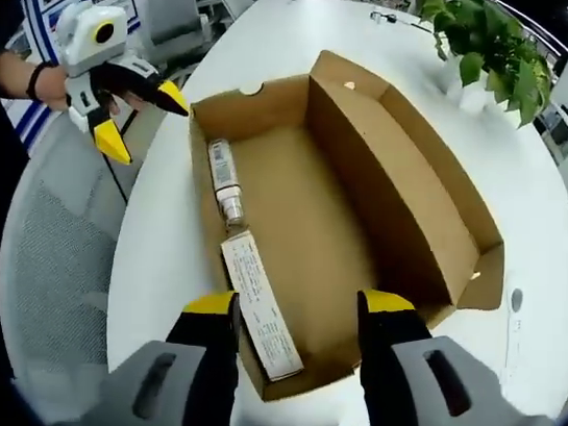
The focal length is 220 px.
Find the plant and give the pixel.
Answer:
(485, 46)

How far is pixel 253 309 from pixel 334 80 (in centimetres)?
28.5

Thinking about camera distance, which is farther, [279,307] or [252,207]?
[252,207]

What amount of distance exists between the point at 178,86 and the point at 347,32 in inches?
61.92

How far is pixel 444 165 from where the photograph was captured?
0.238m

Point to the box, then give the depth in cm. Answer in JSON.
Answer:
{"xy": [401, 180], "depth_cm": 17.5}

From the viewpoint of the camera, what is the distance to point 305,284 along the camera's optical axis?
0.709 feet

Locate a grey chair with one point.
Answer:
[57,252]

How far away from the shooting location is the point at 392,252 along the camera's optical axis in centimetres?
19.3

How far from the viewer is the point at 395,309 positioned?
0.080 meters

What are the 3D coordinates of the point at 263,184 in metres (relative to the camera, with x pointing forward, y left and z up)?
(0.267, 0.026, 0.034)

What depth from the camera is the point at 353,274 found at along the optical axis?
8.60 inches

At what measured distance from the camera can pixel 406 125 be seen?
27.9 cm

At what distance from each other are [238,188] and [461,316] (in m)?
0.317

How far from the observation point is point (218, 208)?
0.227 metres

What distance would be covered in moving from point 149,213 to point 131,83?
0.550 ft

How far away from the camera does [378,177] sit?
18.1 cm

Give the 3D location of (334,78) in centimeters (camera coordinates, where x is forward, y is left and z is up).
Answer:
(25.0, -6.6, 18.1)

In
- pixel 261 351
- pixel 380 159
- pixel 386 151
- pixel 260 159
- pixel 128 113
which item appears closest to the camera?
pixel 261 351
